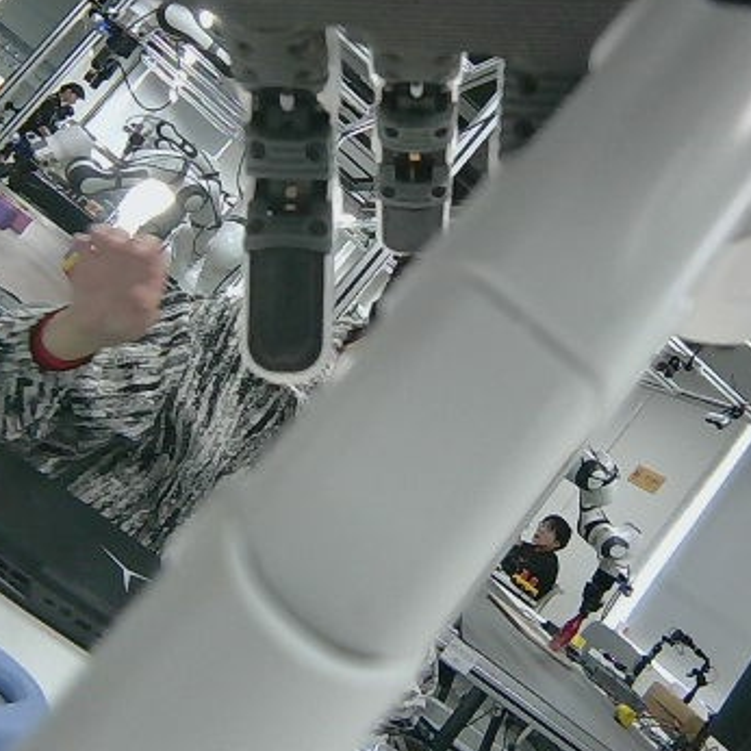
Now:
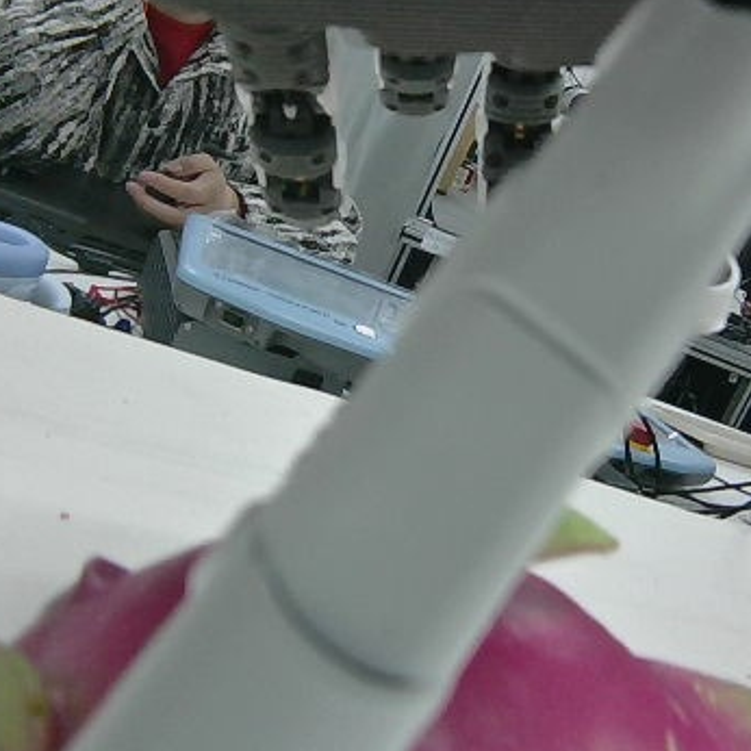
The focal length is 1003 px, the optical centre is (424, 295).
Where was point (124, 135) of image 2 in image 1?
hidden
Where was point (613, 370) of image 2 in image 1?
moved
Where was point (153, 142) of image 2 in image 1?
hidden
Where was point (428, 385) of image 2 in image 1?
moved
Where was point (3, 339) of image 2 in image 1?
out of view
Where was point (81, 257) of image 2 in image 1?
hidden
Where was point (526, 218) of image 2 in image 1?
moved
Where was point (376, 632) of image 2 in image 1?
moved
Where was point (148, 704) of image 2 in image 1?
on the gripper
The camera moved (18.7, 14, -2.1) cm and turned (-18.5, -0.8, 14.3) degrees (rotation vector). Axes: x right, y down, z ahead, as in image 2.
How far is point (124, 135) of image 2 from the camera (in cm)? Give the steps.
Same point in image 1: hidden, so can't triangulate
Depth ≈ 115.7 cm
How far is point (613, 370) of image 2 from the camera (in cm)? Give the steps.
Same point in image 1: it moved, so can't triangulate
Depth ≈ 6.7 cm
